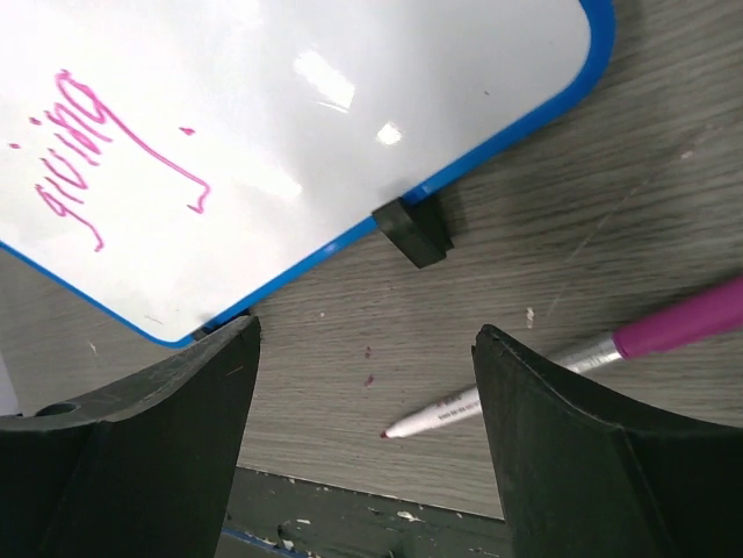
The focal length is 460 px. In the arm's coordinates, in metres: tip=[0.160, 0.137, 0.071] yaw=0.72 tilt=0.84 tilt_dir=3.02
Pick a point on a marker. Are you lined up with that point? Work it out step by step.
Marker: at (713, 313)
Going straight down, the gripper lands at: (452, 287)
Error right in the picture ≈ 0.091 m
Error up in the picture ≈ 0.010 m, ignoring height (the point only appears below the landing spot because of the viewpoint)
Picture right, in the arm's axes = (cos(yaw), sin(yaw)) = (cos(0.72), sin(0.72)) = (0.752, 0.659)
Picture up, in the arm's axes = (-sin(yaw), cos(yaw)) = (-0.659, 0.752)
Move = error right × picture right + error up × picture up = 0.091 × (0.752, 0.659) + 0.010 × (-0.659, 0.752) = (0.062, 0.067) m
Goal = tip + move = (0.160, 0.137) + (0.062, 0.067) = (0.222, 0.204) m
Length of the move = √(0.062² + 0.067²) = 0.091 m
Lined up (within 0.02 m)? 0.091 ≥ 0.02, so no
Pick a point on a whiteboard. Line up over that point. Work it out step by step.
Whiteboard: at (197, 148)
Going straight down, the gripper lands at: (452, 287)
Error right in the picture ≈ -0.077 m
Error up in the picture ≈ 0.058 m
Picture right, in the arm's axes = (cos(yaw), sin(yaw)) = (cos(0.72), sin(0.72)) = (0.752, 0.659)
Picture up, in the arm's axes = (-sin(yaw), cos(yaw)) = (-0.659, 0.752)
Move = error right × picture right + error up × picture up = -0.077 × (0.752, 0.659) + 0.058 × (-0.659, 0.752) = (-0.096, -0.007) m
Goal = tip + move = (0.160, 0.137) + (-0.096, -0.007) = (0.064, 0.130) m
Length of the move = √((-0.096)² + (-0.007)²) = 0.096 m
Lined up before the move (within 0.02 m)? 0.096 ≥ 0.02, so no
